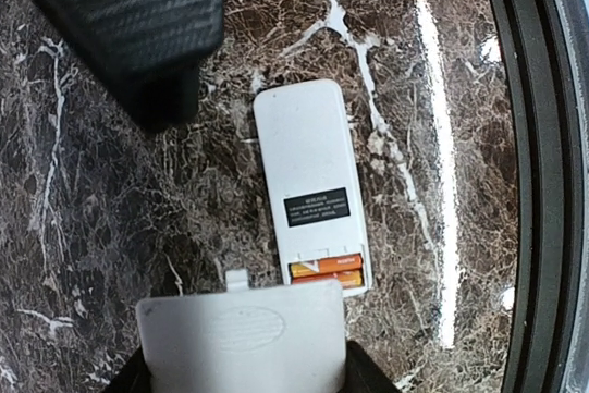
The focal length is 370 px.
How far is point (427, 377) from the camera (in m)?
0.21
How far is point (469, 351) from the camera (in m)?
0.20
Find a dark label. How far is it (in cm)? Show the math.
Pixel: (321, 206)
Edges: (286, 213), (348, 201)
Size in the image = √((348 - 286)² + (213 - 201)²) = 63 px
Real size ≈ 3.7 cm
Depth = focal length × real size / size in the image = 370 × 3.7 / 63 = 21.7 cm
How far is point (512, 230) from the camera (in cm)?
19.9
